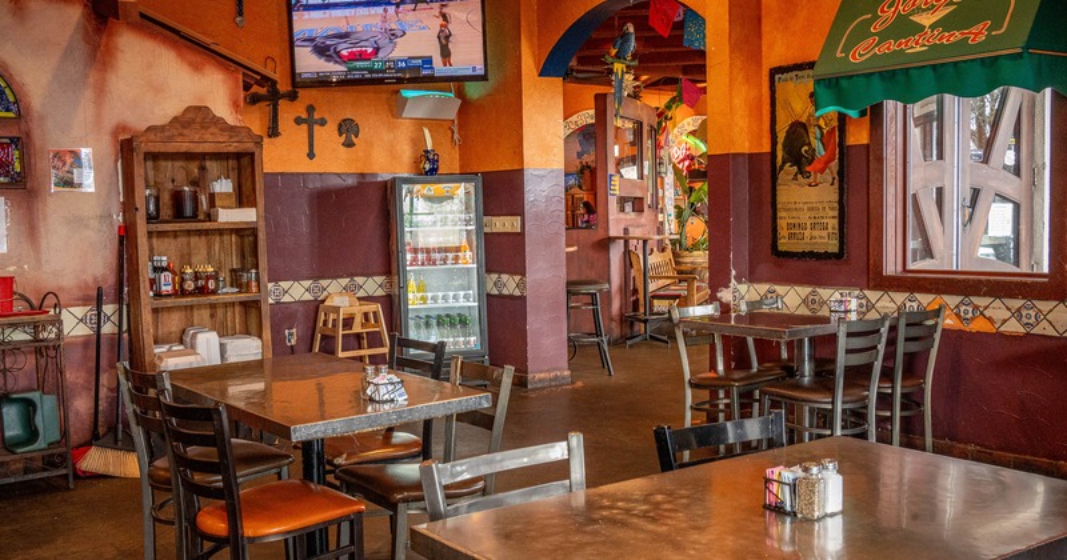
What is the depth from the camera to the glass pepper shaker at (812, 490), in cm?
228.3
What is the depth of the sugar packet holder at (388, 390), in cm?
369.3
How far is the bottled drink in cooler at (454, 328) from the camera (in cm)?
884.4
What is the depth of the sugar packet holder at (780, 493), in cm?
234.6
